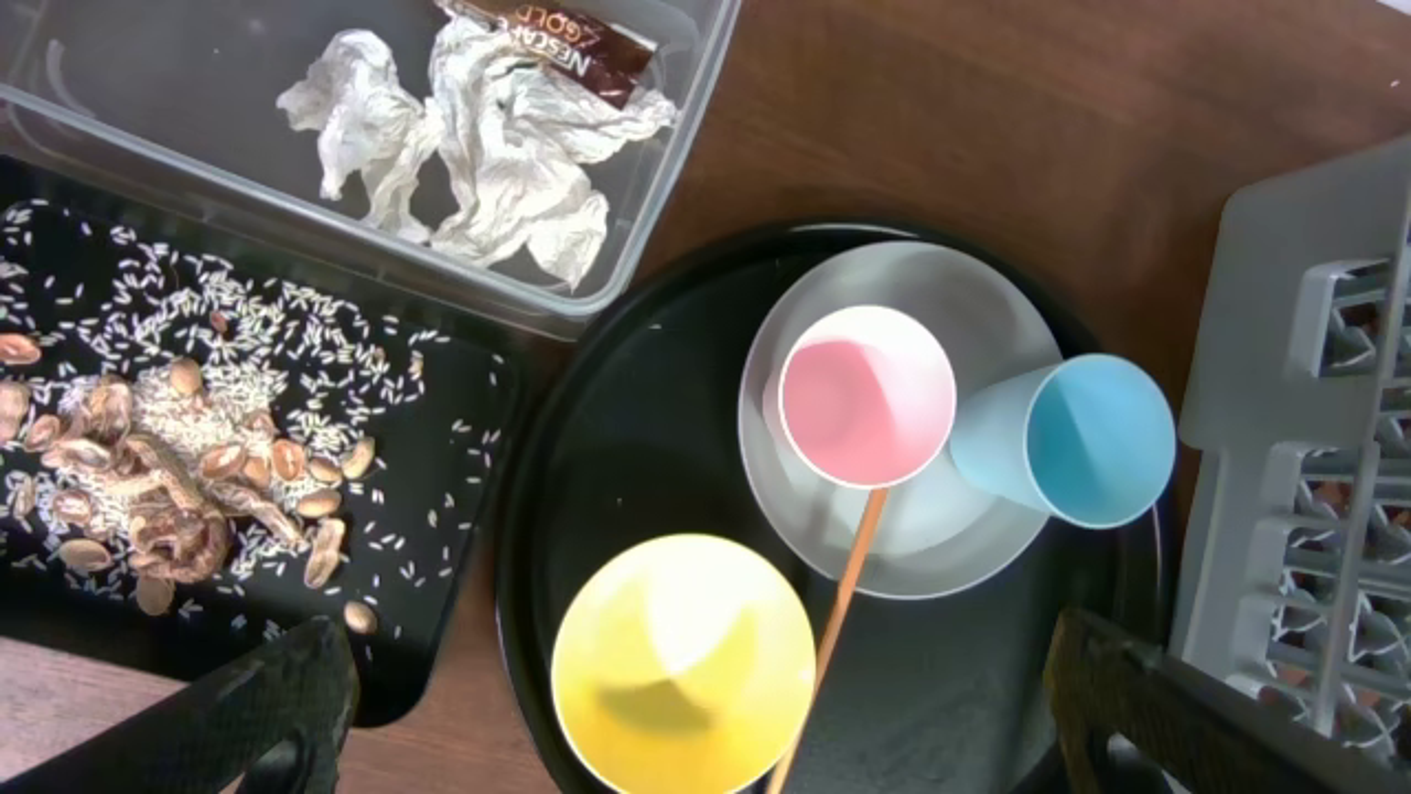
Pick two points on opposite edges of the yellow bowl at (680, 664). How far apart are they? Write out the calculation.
Actual size: about 12.2 cm
Edge pixels: (552, 663), (814, 663)
Apparent size = 814 - 552 = 262 px
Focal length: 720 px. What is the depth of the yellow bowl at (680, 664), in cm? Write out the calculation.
Depth = focal length * actual size / apparent size = 720 * 12.2 / 262 = 33.5 cm
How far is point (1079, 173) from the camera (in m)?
0.43
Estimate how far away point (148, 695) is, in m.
0.33
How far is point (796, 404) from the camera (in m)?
0.32
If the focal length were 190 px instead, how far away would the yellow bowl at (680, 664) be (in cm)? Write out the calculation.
Depth = focal length * actual size / apparent size = 190 * 12.2 / 262 = 8.8 cm
